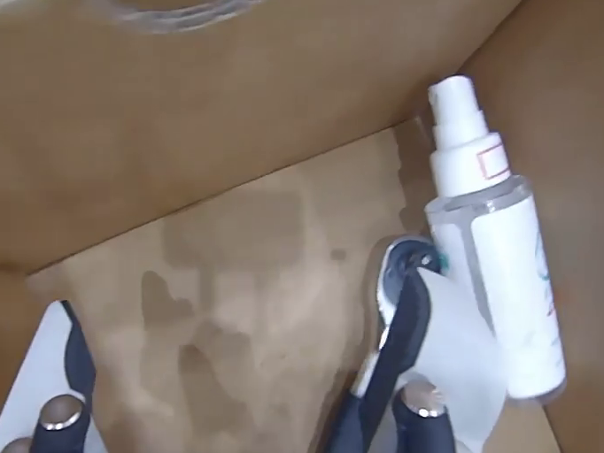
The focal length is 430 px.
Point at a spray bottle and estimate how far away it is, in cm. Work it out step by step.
Location: (499, 277)
Opposite edges: (452, 77), (521, 400)
Size in pixels = sqrt((521 - 452)^2 + (400 - 77)^2) = 330 px
True size ≈ 13.1 cm
Distance = focal length * true size / size in pixels = 430 * 13.1 / 330 = 17.1 cm
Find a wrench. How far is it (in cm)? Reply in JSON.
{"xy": [404, 312], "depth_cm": 10.2}
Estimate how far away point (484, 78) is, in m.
0.159
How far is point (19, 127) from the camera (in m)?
0.099
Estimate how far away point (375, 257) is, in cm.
22.0
